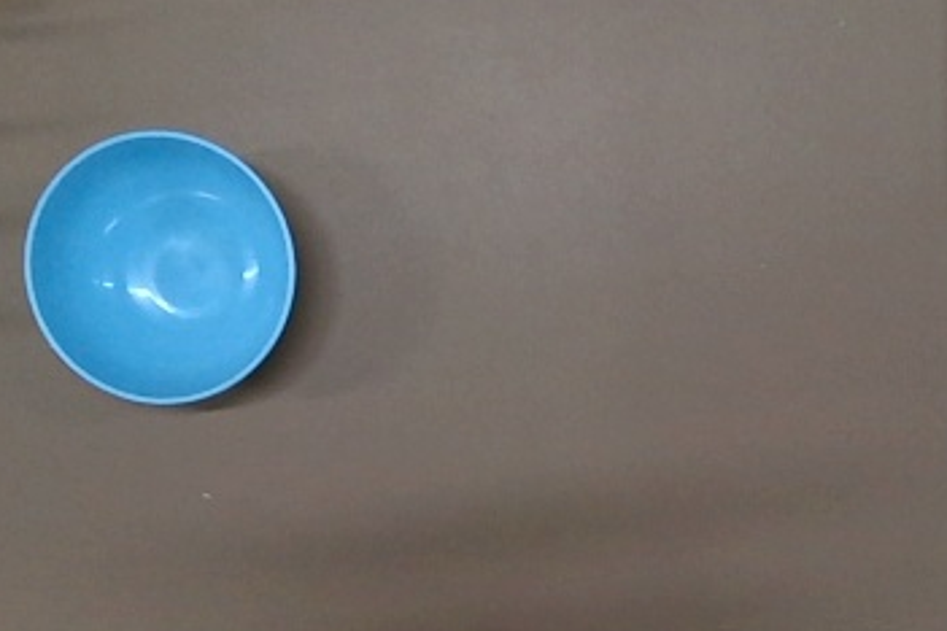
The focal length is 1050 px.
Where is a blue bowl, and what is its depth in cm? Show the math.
Pixel: (157, 260)
Opposite edges: (63, 171), (257, 365)
Span in the image = sqrt((257 - 63)^2 + (365 - 171)^2) = 274 px
Real span: about 13.4 cm
Depth = focal length * real span / span in the image = 1050 * 13.4 / 274 = 51.4 cm
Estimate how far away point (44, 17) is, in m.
0.550
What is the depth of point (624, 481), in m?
0.571
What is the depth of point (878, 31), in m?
0.548
